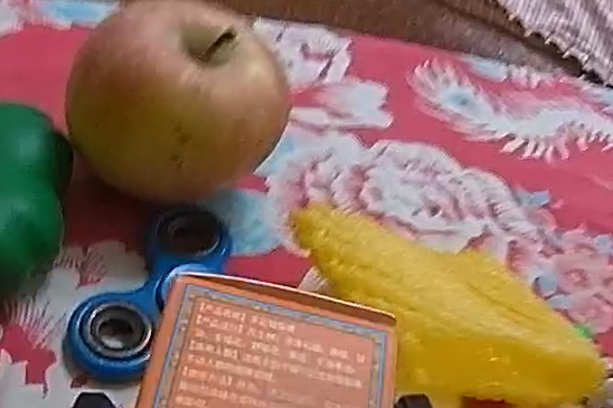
the apple grasp width - 69 millimeters
camera-to-apple distance - 201 millimeters
